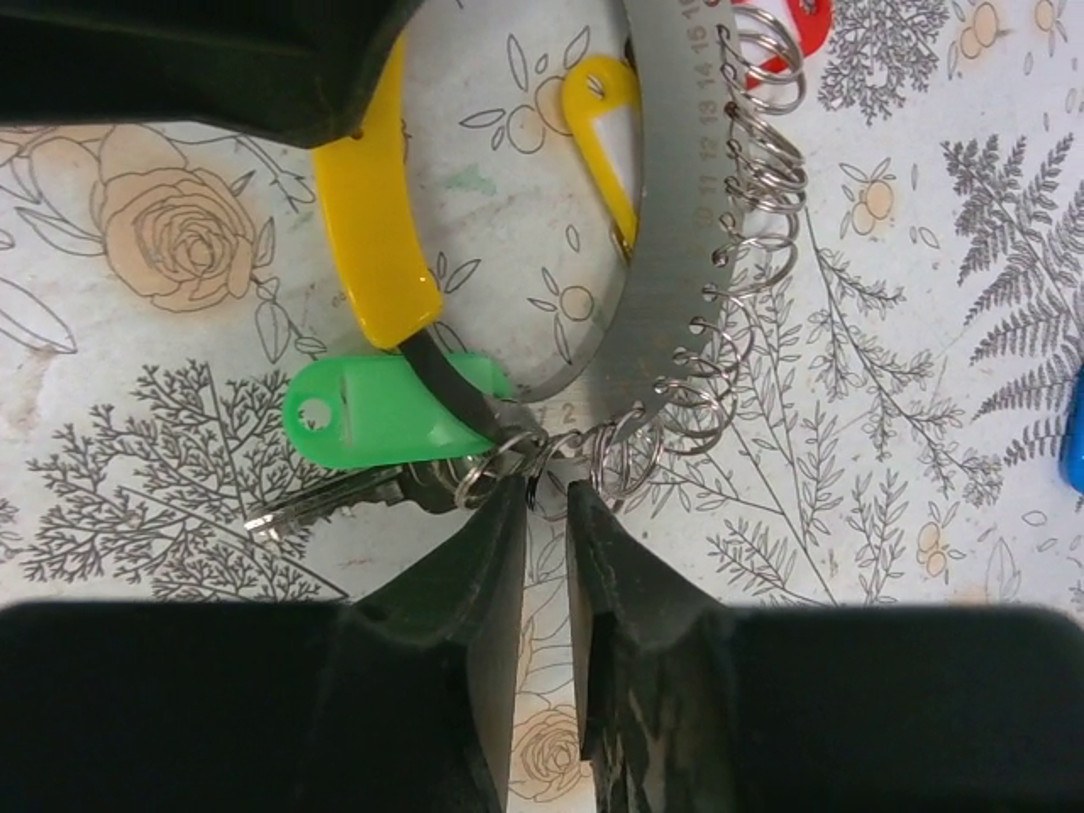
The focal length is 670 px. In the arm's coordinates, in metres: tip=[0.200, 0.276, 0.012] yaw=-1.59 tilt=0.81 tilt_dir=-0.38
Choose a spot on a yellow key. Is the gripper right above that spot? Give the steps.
Yellow key: at (393, 292)
Going straight down, the gripper lands at: (534, 489)
Offset right in the picture: about -0.033 m
Offset up in the picture: about 0.044 m
Picture right, in the arm's axes = (cos(yaw), sin(yaw)) = (cos(-1.59), sin(-1.59)) = (-0.019, -1.000)
Picture up, in the arm's axes = (-sin(yaw), cos(yaw)) = (1.000, -0.019)
Move = offset right * picture right + offset up * picture up = -0.033 * (-0.019, -1.000) + 0.044 * (1.000, -0.019) = (0.045, 0.032) m
New position = tip + move = (0.200, 0.276) + (0.045, 0.032) = (0.245, 0.308) m
Length of the move = sqrt(0.045^2 + 0.032^2) = 0.055 m
Lined up (within 0.02 m)? 0.055 >= 0.02, so no
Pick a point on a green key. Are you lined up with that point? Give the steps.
Green key: at (356, 410)
Going straight down, the gripper lands at: (534, 489)
Offset right in the picture: about -0.040 m
Offset up in the picture: about 0.022 m
Picture right, in the arm's axes = (cos(yaw), sin(yaw)) = (cos(-1.59), sin(-1.59)) = (-0.019, -1.000)
Picture up, in the arm's axes = (-sin(yaw), cos(yaw)) = (1.000, -0.019)
Move = offset right * picture right + offset up * picture up = -0.040 * (-0.019, -1.000) + 0.022 * (1.000, -0.019) = (0.023, 0.040) m
New position = tip + move = (0.200, 0.276) + (0.023, 0.040) = (0.223, 0.316) m
Length of the move = sqrt(0.023^2 + 0.040^2) = 0.046 m
Lined up (within 0.02 m)? 0.046 >= 0.02, so no
